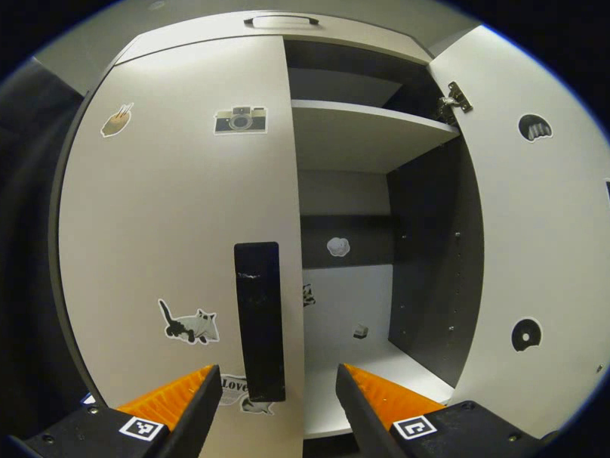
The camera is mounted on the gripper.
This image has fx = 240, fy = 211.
Planning a pinch grasp on the handle @ (x=257, y=254): how wide is it, in centimeters? A rough figure will do.
3
